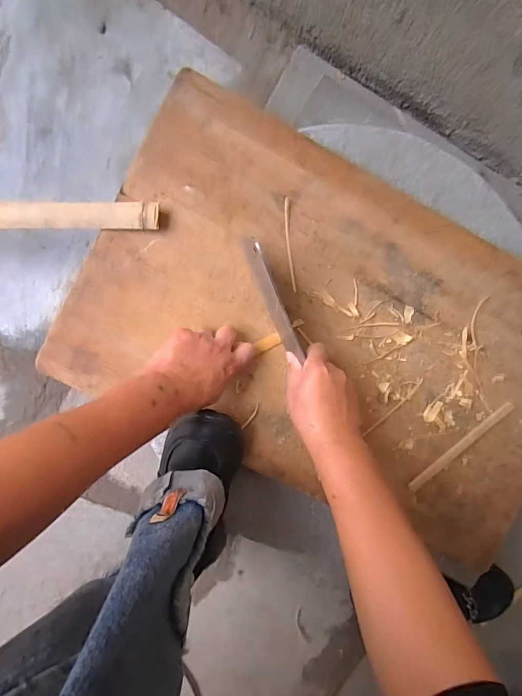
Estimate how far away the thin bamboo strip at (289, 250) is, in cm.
50.5
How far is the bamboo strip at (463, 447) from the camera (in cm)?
53.5
